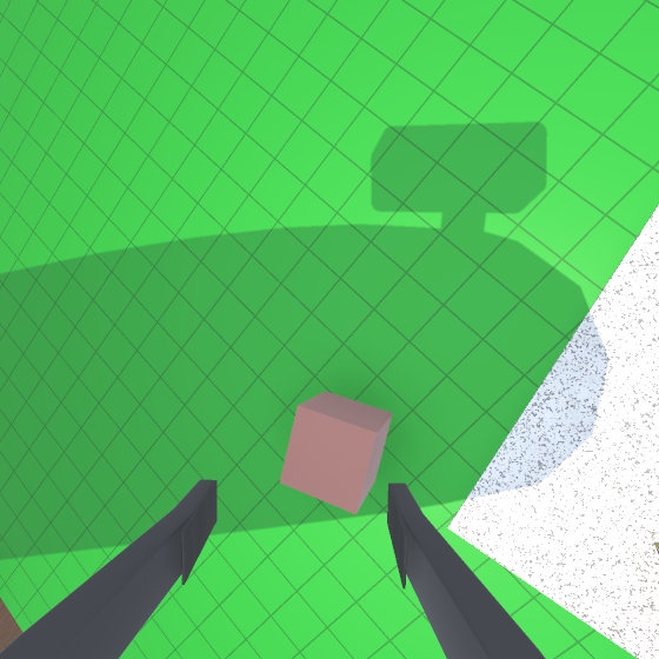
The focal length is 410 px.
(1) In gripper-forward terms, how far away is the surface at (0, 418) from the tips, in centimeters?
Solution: 18.9
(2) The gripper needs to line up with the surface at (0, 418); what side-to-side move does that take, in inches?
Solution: 10.6 to the left
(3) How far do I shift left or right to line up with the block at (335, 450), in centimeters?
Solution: 1.3 to the right
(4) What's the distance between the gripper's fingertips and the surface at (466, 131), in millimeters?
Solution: 202
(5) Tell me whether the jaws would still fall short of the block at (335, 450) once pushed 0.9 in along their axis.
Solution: Yep.
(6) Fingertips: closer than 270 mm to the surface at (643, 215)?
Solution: Yep.
